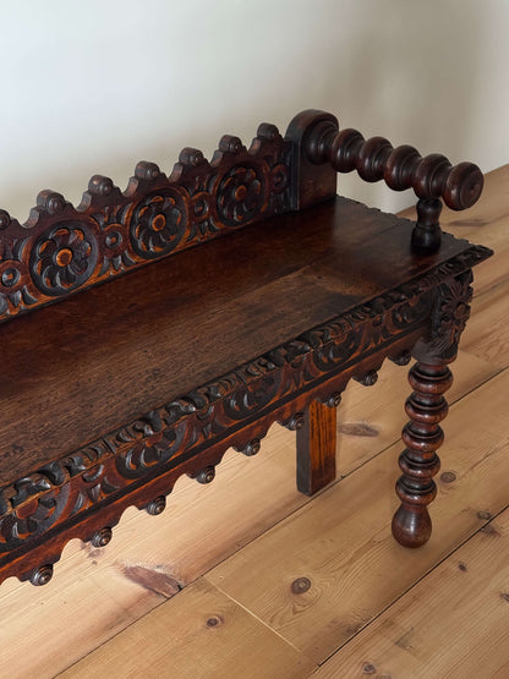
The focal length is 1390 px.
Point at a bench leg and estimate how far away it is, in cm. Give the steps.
Location: (420, 453)
Edges: (408, 546), (432, 365)
Size in the image = sqrt((432 - 408)^2 + (546 - 365)^2) = 183 px
Real size: about 28.4 cm
Depth = focal length * real size / size in the image = 1390 * 28.4 / 183 = 215.7 cm
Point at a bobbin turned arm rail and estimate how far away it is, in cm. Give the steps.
Location: (393, 169)
Edges: (293, 122), (469, 206)
Size in the image = sqrt((469 - 293)^2 + (206 - 122)^2) = 195 px
Real size: about 28.4 cm
Depth = focal length * real size / size in the image = 1390 * 28.4 / 195 = 202.4 cm
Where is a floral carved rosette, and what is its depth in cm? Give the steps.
Location: (64, 258)
Edges: (40, 290), (86, 225)
Size in the image = sqrt((86 - 40)^2 + (290 - 225)^2) = 80 px
Real size: about 10.8 cm
Depth = focal length * real size / size in the image = 1390 * 10.8 / 80 = 187.7 cm
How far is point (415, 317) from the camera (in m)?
1.998
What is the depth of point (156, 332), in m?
1.842
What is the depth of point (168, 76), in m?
2.555
